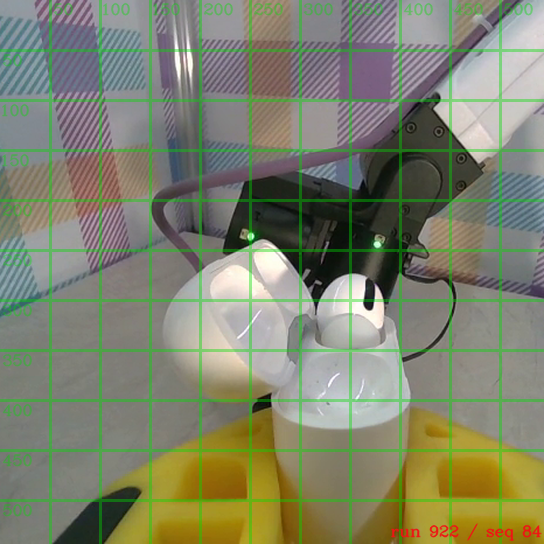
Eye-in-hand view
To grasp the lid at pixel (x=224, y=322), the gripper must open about 0.020 meters.
